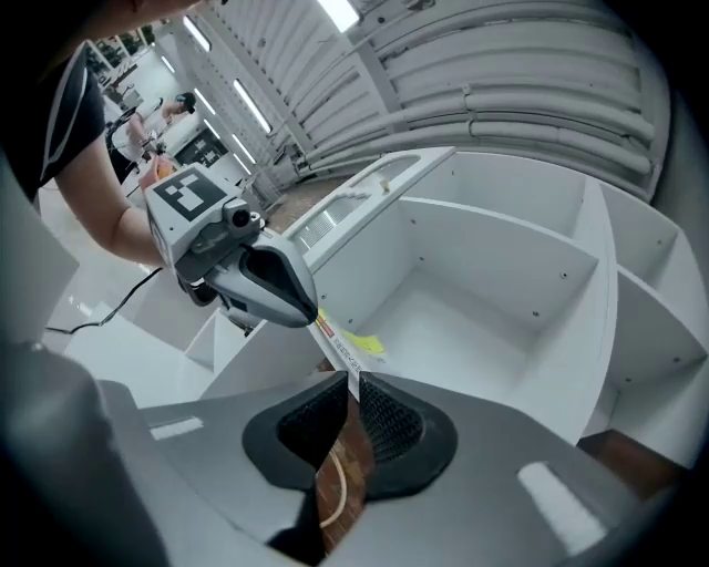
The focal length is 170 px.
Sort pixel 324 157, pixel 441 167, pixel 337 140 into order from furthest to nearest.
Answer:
pixel 324 157 > pixel 337 140 > pixel 441 167

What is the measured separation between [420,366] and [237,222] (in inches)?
16.99

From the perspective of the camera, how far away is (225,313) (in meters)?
0.49

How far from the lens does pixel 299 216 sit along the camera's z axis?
170.9cm

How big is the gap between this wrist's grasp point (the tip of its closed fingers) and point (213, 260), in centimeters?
14.1

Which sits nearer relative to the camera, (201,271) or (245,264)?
(201,271)

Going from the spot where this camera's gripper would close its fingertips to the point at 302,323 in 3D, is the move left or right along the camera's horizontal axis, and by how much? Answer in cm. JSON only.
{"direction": "left", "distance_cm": 3.7}

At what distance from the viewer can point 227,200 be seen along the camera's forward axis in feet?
0.41

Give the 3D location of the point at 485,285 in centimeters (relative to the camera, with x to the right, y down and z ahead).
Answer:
(30.7, -0.2, 33.0)

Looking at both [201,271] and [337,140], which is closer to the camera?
[201,271]

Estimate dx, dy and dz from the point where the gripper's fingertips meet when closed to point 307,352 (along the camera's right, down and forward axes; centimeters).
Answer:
(-11.2, 12.2, 30.7)

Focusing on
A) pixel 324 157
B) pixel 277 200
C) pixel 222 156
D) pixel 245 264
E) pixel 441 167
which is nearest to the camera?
pixel 245 264

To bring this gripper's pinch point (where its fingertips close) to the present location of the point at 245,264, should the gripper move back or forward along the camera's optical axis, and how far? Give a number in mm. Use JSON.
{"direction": "forward", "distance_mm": 39}

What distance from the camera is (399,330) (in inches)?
17.12

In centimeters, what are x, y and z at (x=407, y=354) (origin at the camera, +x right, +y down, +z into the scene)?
(13.5, 17.3, 39.1)

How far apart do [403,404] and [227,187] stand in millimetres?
217

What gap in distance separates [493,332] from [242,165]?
247.45 inches

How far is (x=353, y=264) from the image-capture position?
0.37 meters

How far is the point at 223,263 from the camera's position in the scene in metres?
0.13

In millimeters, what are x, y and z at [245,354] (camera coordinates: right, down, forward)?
(-229, 147, 306)

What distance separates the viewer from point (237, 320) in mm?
517

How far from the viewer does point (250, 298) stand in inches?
5.00

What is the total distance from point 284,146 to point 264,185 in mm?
931

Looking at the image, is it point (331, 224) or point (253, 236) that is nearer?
point (253, 236)

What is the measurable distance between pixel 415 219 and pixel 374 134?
64.88 inches

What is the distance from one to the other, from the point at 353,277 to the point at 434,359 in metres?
0.27

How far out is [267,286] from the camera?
14.0 centimetres
